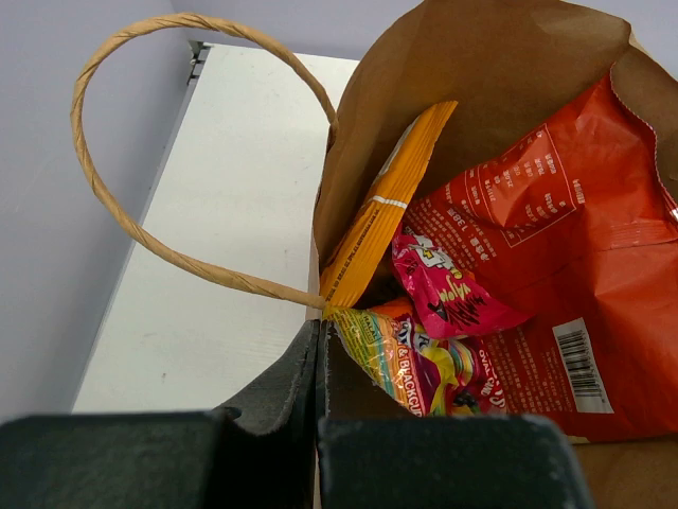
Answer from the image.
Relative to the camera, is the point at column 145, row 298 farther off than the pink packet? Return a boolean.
True
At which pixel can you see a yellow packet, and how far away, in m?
column 387, row 207, 0.223 meters
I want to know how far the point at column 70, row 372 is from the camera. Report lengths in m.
0.429 meters.
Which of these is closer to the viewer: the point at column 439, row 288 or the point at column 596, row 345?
The point at column 596, row 345.
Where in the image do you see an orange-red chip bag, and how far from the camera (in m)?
column 551, row 244, 0.232 meters
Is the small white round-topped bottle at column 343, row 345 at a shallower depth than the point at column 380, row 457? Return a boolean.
Not found.
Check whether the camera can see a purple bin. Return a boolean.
False
